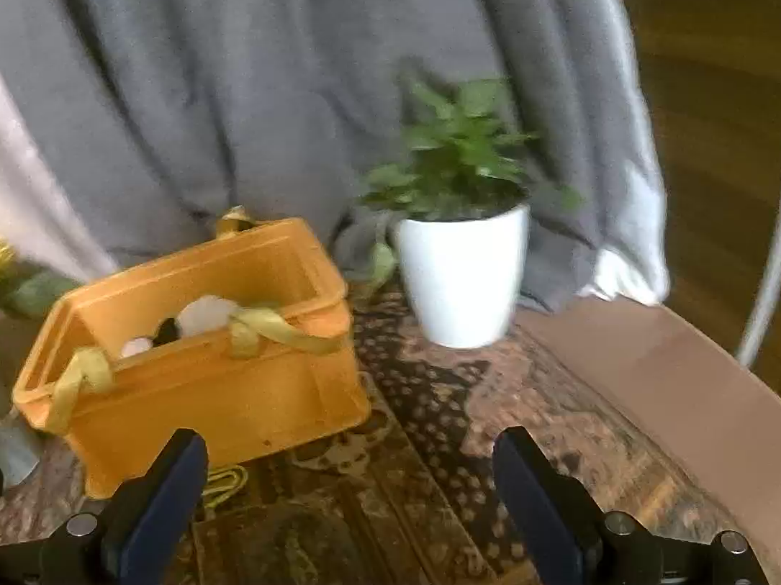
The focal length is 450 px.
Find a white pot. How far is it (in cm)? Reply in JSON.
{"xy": [464, 267], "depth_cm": 40.3}
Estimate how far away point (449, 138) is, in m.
0.35
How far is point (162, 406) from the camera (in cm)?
33.6
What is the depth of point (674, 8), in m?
0.28
